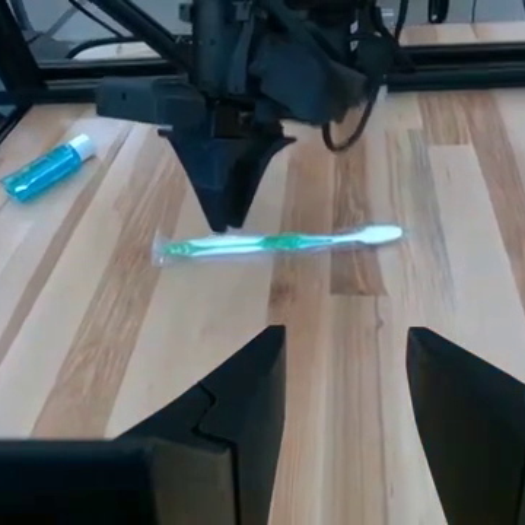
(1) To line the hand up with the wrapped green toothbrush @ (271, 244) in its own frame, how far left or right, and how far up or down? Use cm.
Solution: left: 3.5 centimetres and down: 6.3 centimetres
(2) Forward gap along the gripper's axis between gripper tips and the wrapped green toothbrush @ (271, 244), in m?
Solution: 0.263 metres
